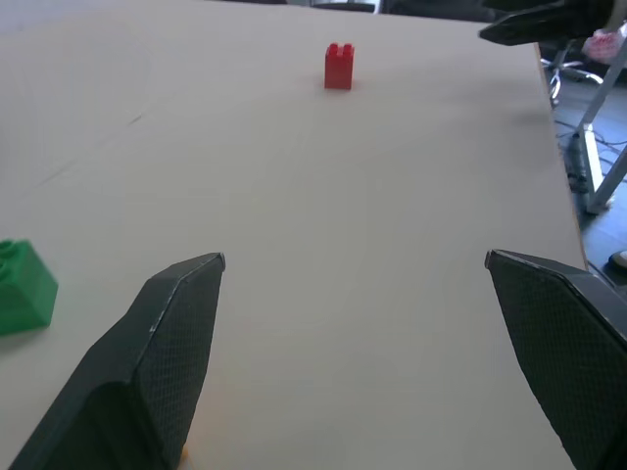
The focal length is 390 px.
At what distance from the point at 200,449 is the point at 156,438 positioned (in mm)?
92

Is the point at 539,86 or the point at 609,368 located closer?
the point at 609,368

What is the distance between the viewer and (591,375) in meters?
0.064

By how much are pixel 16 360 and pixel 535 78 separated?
0.539 metres

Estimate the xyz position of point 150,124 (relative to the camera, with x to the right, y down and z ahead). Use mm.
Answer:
(-154, -106, 363)

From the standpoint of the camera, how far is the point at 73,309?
203 millimetres

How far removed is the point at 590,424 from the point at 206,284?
0.253 feet

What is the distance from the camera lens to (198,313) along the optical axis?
0.080 m

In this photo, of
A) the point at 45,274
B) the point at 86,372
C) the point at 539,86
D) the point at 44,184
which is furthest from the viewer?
the point at 539,86

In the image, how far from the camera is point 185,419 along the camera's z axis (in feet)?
0.235

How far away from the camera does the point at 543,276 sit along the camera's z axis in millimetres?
78

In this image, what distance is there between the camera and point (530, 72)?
18.07 inches

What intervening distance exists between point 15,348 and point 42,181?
0.526 feet

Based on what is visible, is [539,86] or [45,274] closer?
[45,274]

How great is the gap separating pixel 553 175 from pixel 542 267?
26.3cm

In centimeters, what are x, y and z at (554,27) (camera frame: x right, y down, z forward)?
(22.1, -19.2, 35.0)

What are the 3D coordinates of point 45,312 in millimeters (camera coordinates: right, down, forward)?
(-138, 39, 196)

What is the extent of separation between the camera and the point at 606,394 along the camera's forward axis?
0.061 metres

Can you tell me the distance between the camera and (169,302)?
0.068m

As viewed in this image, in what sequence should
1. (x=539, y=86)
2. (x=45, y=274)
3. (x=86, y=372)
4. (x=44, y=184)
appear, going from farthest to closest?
(x=539, y=86) → (x=44, y=184) → (x=45, y=274) → (x=86, y=372)

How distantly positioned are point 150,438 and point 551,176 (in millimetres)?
325

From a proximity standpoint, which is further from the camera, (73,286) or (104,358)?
(73,286)

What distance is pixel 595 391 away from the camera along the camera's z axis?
2.51 inches
